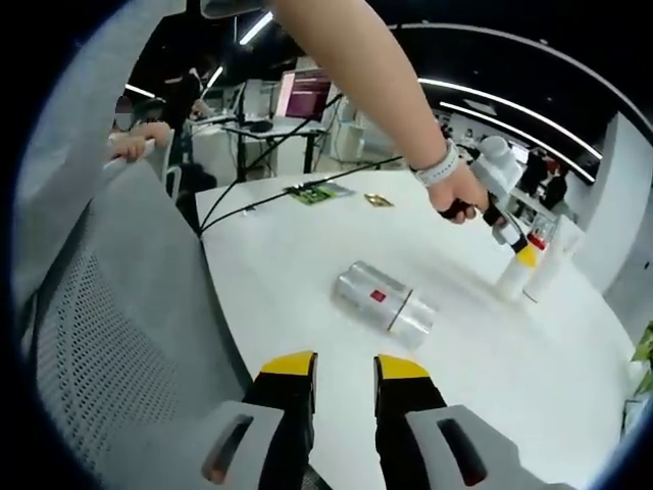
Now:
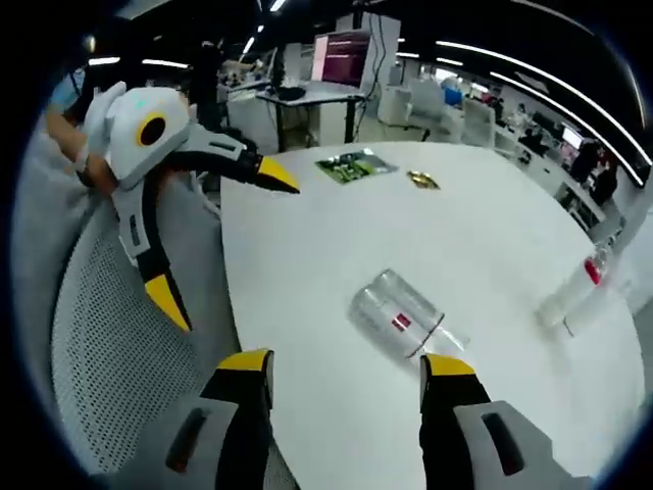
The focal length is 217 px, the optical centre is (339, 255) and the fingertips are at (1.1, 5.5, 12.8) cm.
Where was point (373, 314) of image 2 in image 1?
[351, 295]
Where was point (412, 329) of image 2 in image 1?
[388, 301]
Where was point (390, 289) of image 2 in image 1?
[362, 274]
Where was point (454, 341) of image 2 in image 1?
[426, 308]
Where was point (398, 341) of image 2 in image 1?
[376, 314]
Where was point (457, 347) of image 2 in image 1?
[429, 313]
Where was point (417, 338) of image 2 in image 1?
[393, 309]
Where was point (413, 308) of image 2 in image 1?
[385, 286]
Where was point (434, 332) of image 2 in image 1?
[407, 302]
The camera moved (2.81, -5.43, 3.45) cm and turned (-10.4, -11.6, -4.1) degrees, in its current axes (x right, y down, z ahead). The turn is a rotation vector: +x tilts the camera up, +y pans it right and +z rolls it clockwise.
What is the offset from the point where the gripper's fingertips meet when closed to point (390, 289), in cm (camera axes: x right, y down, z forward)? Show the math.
In image 1: (362, 274)
Lens distortion: small
With the camera's turn undone = (362, 274) rotated by (10.4, 11.6, 4.1) degrees = (408, 238)
Parallax in y = 238 - 289 = -51 px
Pixels from centre = 238 - 255 = -17 px
Depth = (focal length * move down - pixels from centre * move ahead) / parallax = (217 * (-5.43) - (-17) * 3.45) / (-51) = (-1178.31 - (-58.65)) / (-51) = -1119.66 / (-51) = 22.0 cm
Right of the camera = (x - centre x) * depth / focal length = (390 - 339) * 22.0 / 217 = 5.2 cm
Down from the camera = (y - centre y) * depth / focal length = (289 - 255) * 22.0 / 217 = 3.4 cm
Offset = (right, down, depth) - fingertips = (5.2, 3.4, 22.0) - (1.1, 5.5, 12.8) = (4.1, -2.1, 9.2) cm
Between the fingers? no
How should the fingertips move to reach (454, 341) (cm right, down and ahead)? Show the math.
In image 1: (426, 308)
Lens distortion: too large to triangulate
Depth by eye ≈ 18.1 cm
Right of the camera ≈ 11.4 cm
Down from the camera ≈ 8.5 cm
Offset = (right, down, depth) - fingertips = (11.4, 8.5, 18.1) - (1.1, 5.5, 12.8) = (10.3, 3.0, 5.3) cm
Between the fingers? no
